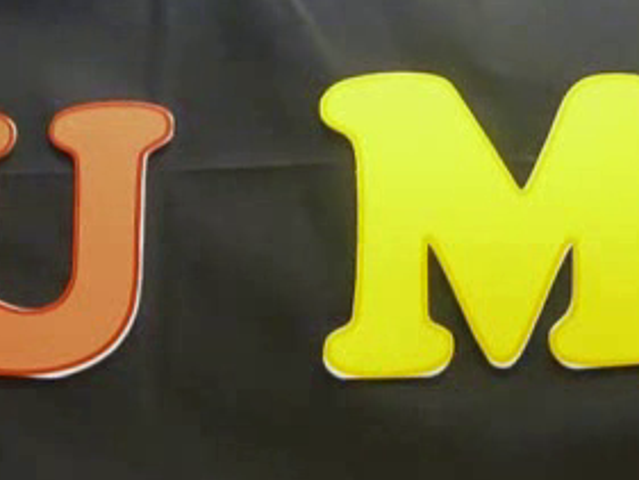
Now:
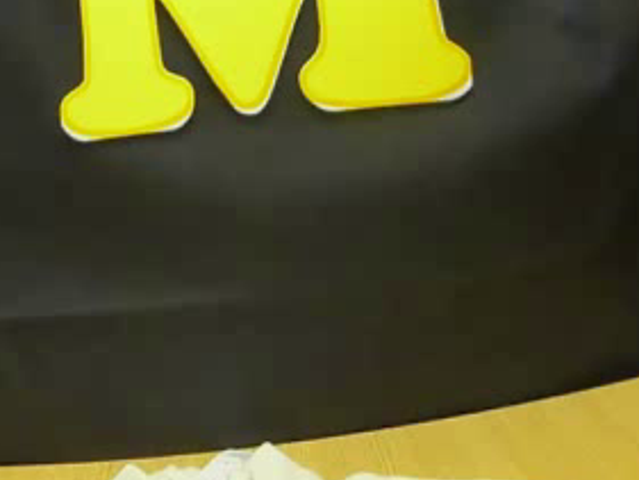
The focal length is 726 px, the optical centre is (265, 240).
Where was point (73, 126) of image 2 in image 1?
[334, 362]
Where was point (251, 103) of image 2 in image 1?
[504, 357]
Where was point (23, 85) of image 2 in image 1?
[284, 312]
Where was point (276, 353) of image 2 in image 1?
out of view
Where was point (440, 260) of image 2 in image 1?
out of view
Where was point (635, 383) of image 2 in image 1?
out of view
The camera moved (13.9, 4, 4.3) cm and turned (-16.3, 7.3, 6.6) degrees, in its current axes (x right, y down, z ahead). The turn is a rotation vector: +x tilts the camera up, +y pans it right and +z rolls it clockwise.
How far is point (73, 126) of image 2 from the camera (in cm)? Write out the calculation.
In image 1: (334, 362)
Lens distortion: too large to triangulate
Depth ≈ 57.7 cm
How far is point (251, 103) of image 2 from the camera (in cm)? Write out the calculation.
In image 1: (504, 357)
Lens distortion: too large to triangulate
Depth ≈ 56.7 cm
